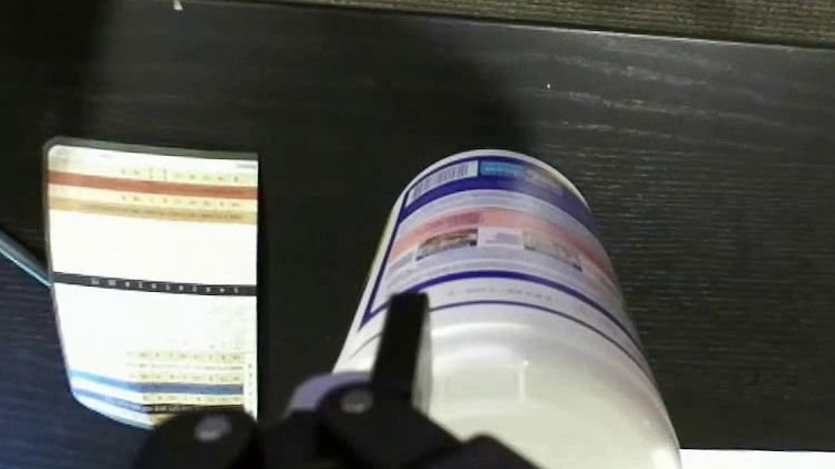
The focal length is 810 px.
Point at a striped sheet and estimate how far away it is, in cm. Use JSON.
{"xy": [154, 320], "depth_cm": 41.1}
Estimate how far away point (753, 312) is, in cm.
42.2
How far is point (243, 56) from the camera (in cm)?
37.7
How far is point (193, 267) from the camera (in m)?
0.402
